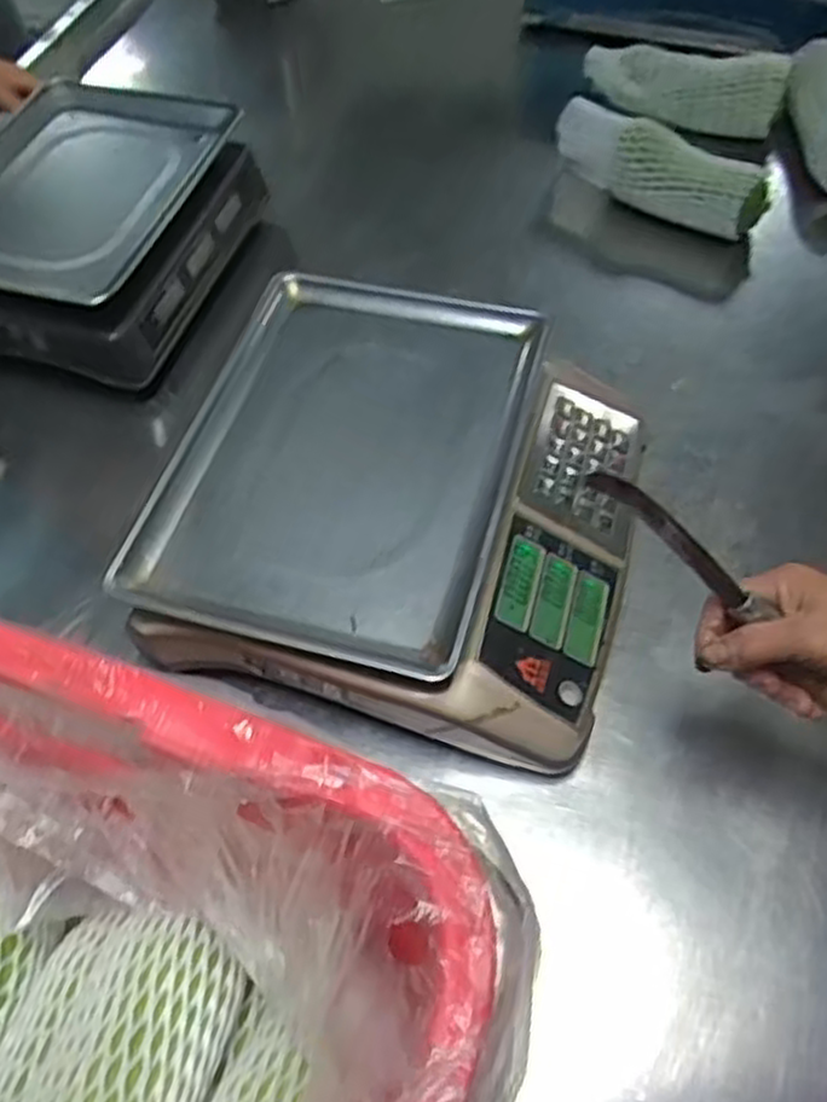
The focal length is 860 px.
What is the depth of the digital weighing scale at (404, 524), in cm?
67.3
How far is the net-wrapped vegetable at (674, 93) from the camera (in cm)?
104.2
